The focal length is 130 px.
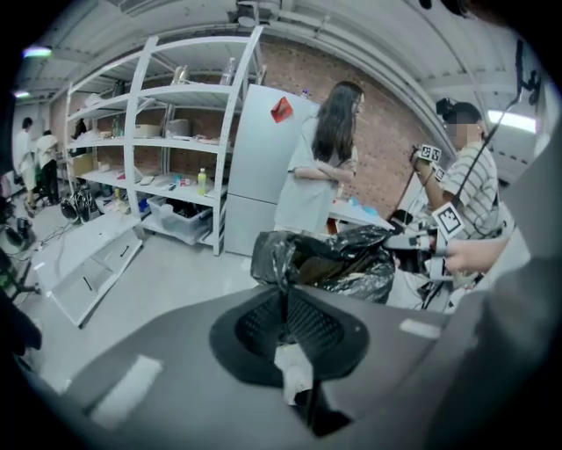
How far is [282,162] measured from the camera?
37.75 inches

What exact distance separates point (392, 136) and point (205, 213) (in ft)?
8.624

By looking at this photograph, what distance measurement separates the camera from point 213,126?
1222mm

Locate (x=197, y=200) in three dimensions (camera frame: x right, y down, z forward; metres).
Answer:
(-0.707, -0.163, 0.987)

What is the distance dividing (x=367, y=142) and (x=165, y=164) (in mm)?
2667

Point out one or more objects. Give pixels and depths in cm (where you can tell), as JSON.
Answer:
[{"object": "bag", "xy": [339, 260]}, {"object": "grey cabinet", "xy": [263, 158], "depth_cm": 93.3}]

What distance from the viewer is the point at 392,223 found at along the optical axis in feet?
6.493

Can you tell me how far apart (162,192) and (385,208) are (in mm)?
3113

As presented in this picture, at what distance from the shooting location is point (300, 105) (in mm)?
760

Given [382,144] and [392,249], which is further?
[382,144]

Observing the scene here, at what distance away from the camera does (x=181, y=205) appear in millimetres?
1135

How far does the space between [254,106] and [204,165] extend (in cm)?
103.1

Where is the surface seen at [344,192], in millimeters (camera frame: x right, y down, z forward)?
(912, -415, 1806)

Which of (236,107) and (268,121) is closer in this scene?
(268,121)

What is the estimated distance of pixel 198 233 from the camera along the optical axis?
1.140m

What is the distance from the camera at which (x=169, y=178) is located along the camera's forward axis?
3.669ft

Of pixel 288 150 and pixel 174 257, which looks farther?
pixel 174 257

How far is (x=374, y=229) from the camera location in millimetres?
257
